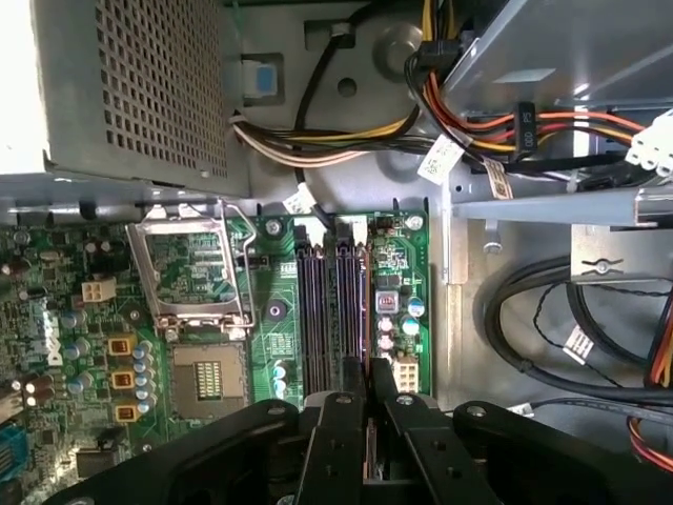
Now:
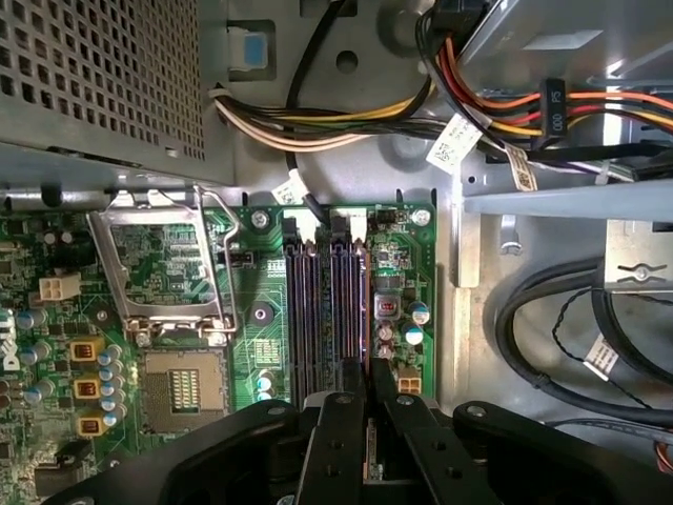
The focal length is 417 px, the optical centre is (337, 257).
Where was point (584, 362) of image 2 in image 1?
[563, 348]
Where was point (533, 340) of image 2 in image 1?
[518, 330]
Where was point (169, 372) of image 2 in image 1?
[195, 364]
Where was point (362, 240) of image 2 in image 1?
[363, 243]
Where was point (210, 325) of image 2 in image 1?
[231, 321]
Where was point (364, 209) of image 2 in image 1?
[364, 216]
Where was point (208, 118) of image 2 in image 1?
[228, 140]
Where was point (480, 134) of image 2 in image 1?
[462, 151]
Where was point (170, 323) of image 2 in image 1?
[196, 320]
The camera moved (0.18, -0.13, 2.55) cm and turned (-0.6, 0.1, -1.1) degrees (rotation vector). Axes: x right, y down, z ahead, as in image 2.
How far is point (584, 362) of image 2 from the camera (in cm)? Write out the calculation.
In image 1: (563, 348)
Lens distortion: small
Corrected for the turn = (563, 348) rotated by (0.6, -0.1, 1.1) degrees = (560, 348)
Disparity in x = 560 - 584 = -24 px
Pixels from centre = 560 - 337 = 223 px
Depth = (focal length × move right - pixels from centre × move ahead) / disparity = (417 × 0.18 - 223 × 2.55) / (-24) = (75.06 - 568.65) / (-24) = -493.59 / (-24) = 20.6 cm
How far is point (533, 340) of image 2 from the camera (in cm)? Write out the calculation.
In image 1: (518, 330)
Lens distortion: small
Corrected for the turn = (518, 330) rotated by (0.6, -0.1, 1.1) degrees = (515, 329)
Disparity in x = 515 - 533 = -18 px
Pixels from centre = 515 - 337 = 178 px
Depth = (focal length × move right - pixels from centre × move ahead) / disparity = (417 × 0.18 - 178 × 2.55) / (-18) = (75.06 - 453.9) / (-18) = -378.84 / (-18) = 21.0 cm
